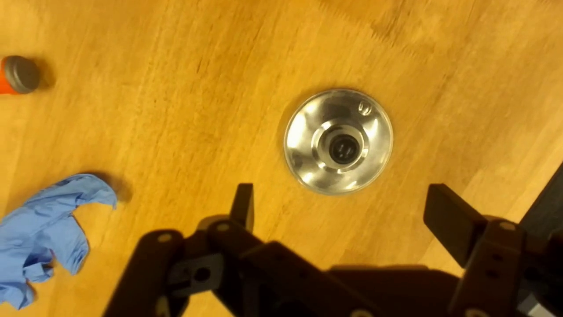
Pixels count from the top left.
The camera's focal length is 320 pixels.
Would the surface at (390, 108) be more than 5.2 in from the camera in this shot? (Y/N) Y
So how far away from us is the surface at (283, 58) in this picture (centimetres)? ~26.4 cm
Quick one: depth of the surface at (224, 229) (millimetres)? ~113 mm
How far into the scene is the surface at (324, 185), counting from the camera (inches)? ~11.3 in
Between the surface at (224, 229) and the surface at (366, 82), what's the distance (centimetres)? ~20.5 cm
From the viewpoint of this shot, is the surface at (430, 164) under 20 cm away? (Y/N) N
